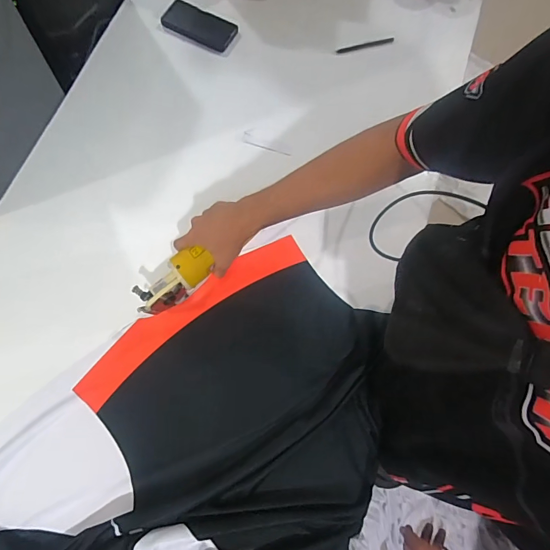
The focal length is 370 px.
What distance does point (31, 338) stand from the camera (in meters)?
0.610

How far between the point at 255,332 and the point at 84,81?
0.734 m

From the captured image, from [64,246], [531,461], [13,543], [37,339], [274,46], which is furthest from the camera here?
[274,46]

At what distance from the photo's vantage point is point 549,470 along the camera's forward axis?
9.71 inches

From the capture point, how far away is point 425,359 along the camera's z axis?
350 mm

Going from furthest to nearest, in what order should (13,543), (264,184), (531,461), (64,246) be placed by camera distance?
1. (264,184)
2. (64,246)
3. (13,543)
4. (531,461)

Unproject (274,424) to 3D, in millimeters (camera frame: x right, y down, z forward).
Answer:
(-2, 247, 595)

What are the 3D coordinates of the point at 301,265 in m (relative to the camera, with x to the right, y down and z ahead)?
(0.048, -0.014, 0.705)

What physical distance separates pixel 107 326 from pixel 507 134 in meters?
0.608

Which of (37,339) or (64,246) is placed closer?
(37,339)

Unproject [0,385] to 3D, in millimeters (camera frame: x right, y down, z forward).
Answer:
(-453, 183, 575)

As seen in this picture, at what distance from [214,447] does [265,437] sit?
3.29 inches

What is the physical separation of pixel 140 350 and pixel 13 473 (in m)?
0.260

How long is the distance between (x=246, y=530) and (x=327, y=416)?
20.9cm

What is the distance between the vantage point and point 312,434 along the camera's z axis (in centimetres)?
58.7

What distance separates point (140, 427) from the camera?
1.917 ft

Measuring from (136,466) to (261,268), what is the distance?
392mm

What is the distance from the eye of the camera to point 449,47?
0.933 metres

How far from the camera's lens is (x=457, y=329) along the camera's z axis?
31.9cm

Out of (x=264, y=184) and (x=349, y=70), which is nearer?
(x=264, y=184)

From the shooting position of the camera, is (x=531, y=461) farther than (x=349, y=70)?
No

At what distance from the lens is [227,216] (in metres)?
0.570

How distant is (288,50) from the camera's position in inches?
35.27
